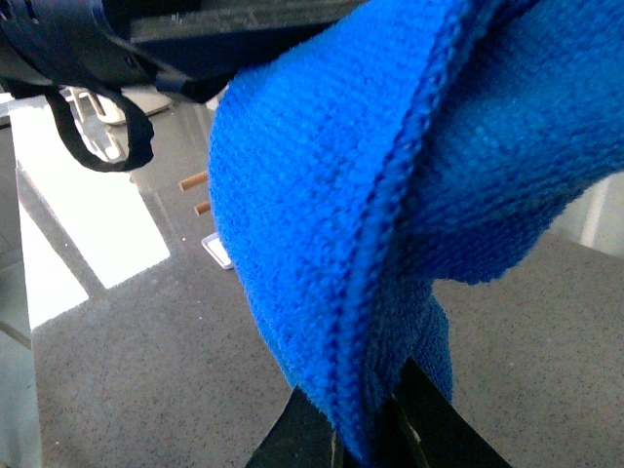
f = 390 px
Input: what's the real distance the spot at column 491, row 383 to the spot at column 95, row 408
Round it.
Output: 18 inches.
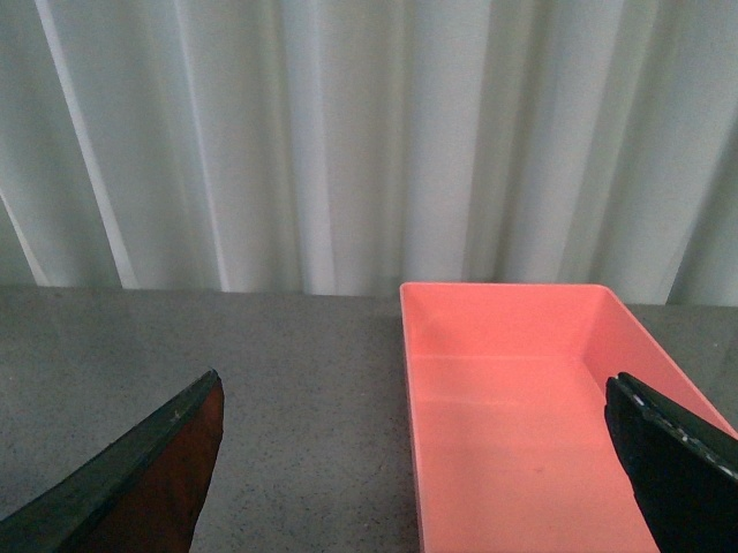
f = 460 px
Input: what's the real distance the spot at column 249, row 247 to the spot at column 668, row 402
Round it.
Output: 26 inches.
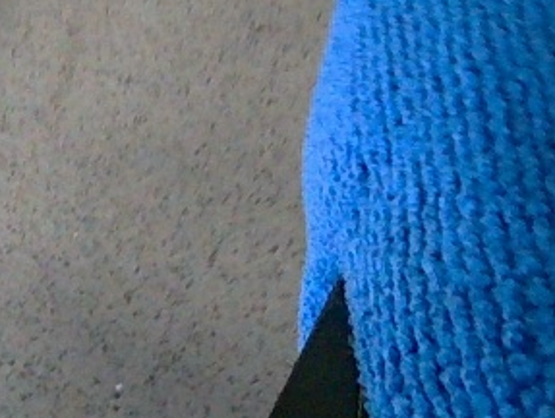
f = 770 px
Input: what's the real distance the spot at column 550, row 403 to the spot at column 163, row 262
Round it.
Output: 12 inches.
